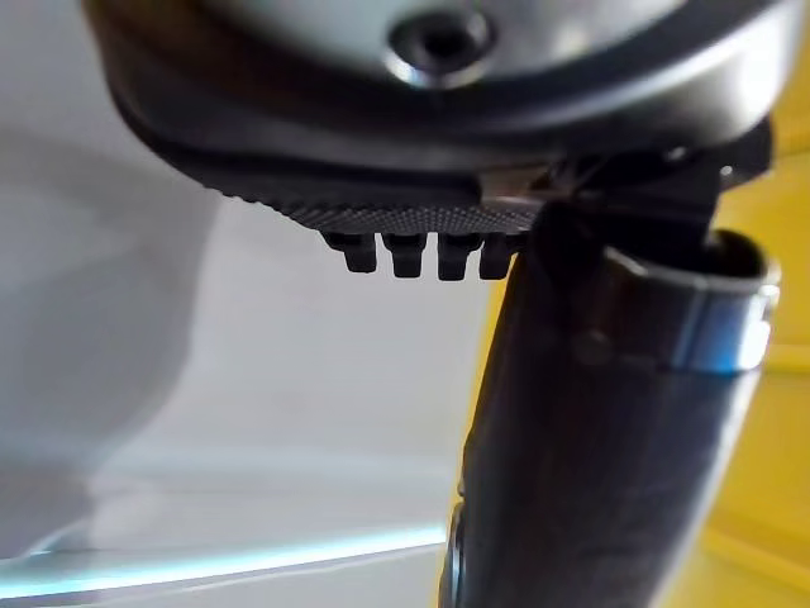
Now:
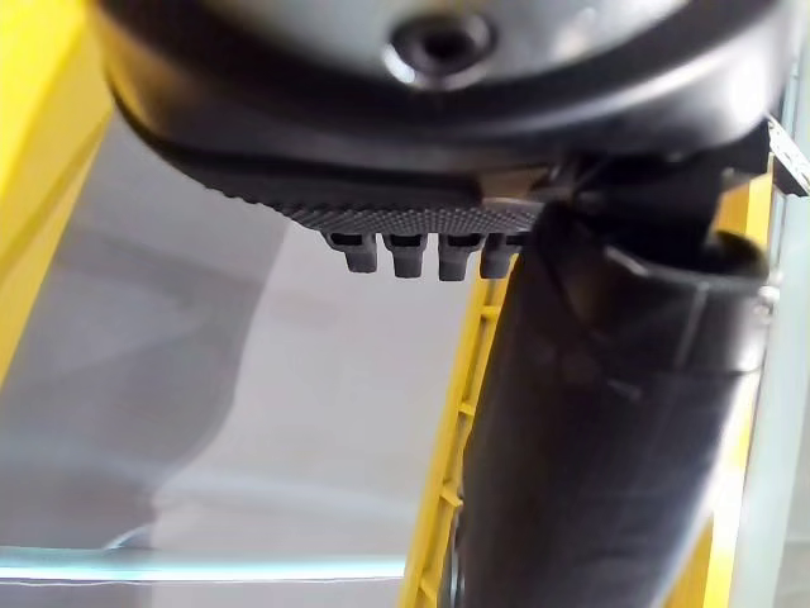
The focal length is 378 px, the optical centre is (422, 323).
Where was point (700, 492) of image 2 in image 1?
on the gripper
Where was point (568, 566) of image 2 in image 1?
on the gripper
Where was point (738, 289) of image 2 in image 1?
on the gripper
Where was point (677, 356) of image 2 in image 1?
on the gripper
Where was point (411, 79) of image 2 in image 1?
moved
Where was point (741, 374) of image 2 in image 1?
on the gripper
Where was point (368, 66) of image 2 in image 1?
moved
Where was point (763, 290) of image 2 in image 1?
on the gripper
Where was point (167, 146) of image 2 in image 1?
on the gripper
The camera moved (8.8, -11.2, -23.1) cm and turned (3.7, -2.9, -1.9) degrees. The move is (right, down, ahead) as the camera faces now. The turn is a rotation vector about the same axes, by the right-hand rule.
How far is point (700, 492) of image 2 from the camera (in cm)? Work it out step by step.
In image 1: it moves with the camera, so can't triangulate
Depth ≈ 5.2 cm
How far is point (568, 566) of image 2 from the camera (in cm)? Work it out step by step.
In image 1: it moves with the camera, so can't triangulate
Depth ≈ 6.1 cm
